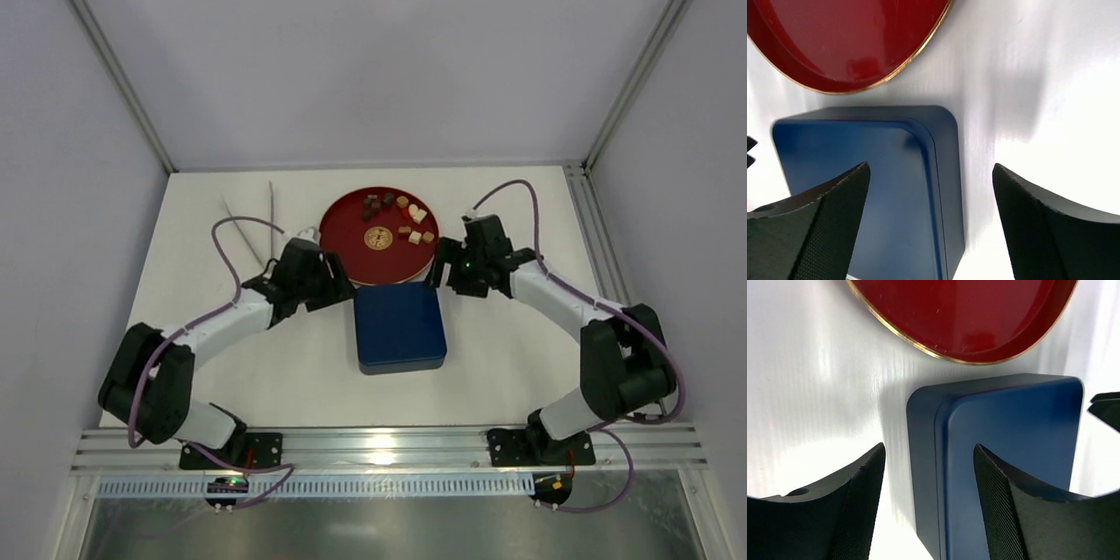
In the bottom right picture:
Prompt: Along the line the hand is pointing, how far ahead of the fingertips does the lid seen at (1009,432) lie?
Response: 3.1cm.

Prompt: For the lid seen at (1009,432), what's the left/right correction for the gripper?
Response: 6.6cm to the right.

